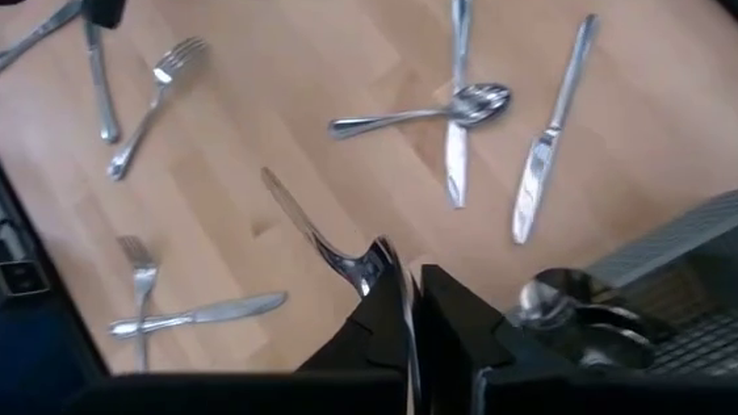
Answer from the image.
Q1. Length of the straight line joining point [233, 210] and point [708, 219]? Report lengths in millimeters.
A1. 414 mm

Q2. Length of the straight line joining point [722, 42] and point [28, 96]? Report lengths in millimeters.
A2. 755 mm

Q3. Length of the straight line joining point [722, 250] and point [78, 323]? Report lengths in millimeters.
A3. 626 mm

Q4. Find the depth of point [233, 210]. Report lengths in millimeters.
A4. 461 mm

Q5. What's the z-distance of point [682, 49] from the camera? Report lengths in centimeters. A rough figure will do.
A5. 37 cm

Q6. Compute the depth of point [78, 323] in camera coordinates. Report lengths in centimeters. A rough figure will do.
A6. 49 cm

